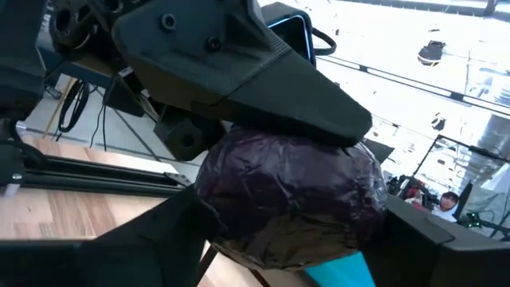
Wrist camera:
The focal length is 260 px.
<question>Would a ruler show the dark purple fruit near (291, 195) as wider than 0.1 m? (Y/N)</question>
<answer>N</answer>
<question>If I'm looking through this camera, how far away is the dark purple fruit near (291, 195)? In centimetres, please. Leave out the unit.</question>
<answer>6.9</answer>
